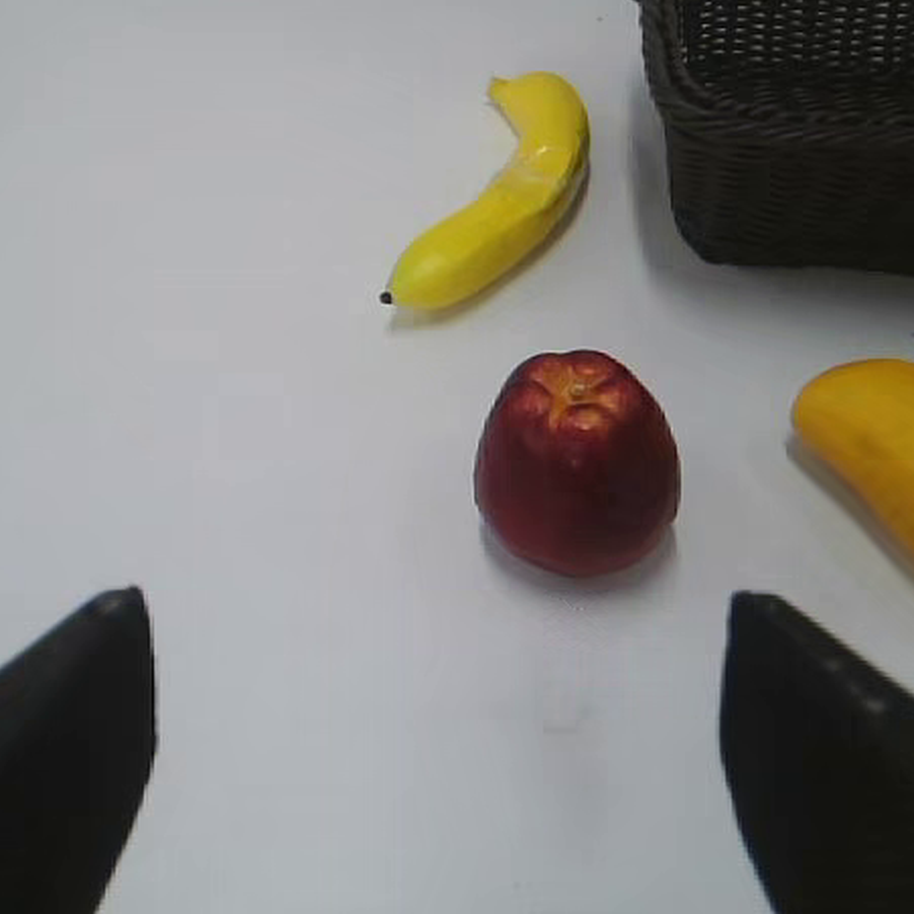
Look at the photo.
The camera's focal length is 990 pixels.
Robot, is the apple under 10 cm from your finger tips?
no
